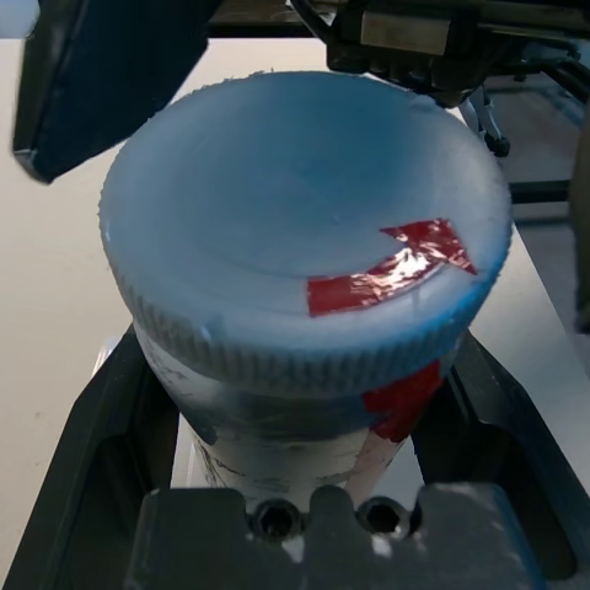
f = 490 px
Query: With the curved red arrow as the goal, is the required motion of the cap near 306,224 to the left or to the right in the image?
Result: right
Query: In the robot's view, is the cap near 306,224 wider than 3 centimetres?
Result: yes
